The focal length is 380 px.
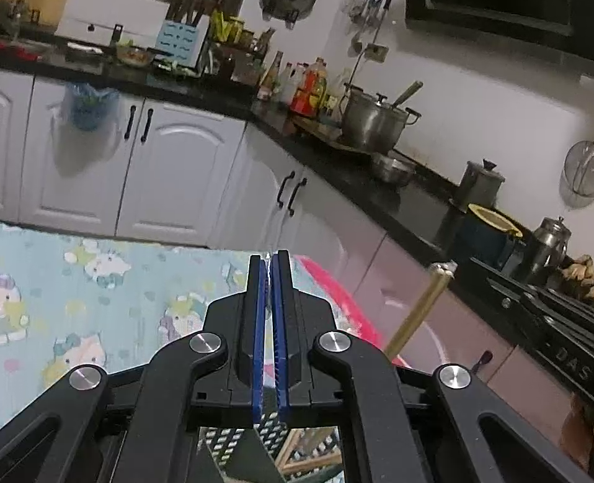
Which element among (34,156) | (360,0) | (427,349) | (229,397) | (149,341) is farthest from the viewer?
(360,0)

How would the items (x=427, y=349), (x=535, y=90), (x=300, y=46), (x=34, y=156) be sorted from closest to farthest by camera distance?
(x=427, y=349) → (x=535, y=90) → (x=34, y=156) → (x=300, y=46)

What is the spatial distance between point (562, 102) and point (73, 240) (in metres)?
1.352

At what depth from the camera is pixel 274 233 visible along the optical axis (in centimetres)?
123.4

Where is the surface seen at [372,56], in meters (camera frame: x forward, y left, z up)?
(1.653, -0.378, 0.866)

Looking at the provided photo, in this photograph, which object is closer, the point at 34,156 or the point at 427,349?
the point at 427,349

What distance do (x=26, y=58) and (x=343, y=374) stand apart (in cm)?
134.9

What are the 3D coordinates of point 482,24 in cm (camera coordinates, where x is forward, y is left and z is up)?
(106.6, -67.6, 71.9)

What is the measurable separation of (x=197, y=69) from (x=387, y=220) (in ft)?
4.375

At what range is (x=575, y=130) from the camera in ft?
2.989

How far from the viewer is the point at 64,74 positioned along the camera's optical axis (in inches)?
39.39

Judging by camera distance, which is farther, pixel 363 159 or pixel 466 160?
pixel 466 160

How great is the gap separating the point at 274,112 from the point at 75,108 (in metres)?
0.802

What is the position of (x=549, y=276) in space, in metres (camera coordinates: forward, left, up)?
(0.828, -0.649, -0.117)

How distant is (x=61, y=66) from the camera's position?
988mm

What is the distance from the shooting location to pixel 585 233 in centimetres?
89.7

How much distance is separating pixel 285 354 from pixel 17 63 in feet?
4.406

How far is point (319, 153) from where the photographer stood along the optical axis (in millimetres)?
1099

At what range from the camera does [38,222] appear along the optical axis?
48.86 inches

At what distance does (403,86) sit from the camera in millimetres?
1511

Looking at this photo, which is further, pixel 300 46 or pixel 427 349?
pixel 300 46

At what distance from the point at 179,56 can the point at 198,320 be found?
59.25 inches

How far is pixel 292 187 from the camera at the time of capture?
1.162 m
